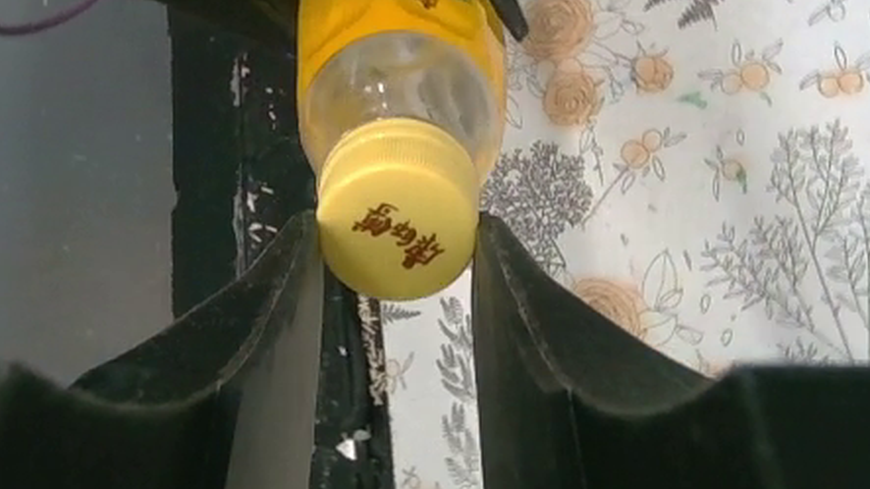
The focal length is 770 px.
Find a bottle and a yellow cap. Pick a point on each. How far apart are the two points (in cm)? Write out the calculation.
Bottle: at (401, 34), depth ~ 17.4 cm
Yellow cap: at (397, 187), depth ~ 13.4 cm
Difference in the image plane ~ 3.2 cm
Depth difference = 17.4 - 13.4 = 4.0 cm
Distance = sqrt(difference in the image plane**2 + depth difference**2) = sqrt(3.2**2 + 4.0**2) = 5.1 cm
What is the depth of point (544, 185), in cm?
36.6
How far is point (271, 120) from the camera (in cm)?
46.6
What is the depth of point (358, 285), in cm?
14.1
